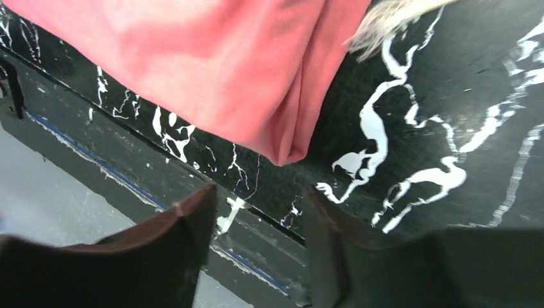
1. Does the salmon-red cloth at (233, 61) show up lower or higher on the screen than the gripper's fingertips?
The salmon-red cloth at (233, 61) is higher in the image.
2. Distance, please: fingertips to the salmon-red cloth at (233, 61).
6.7 centimeters away.
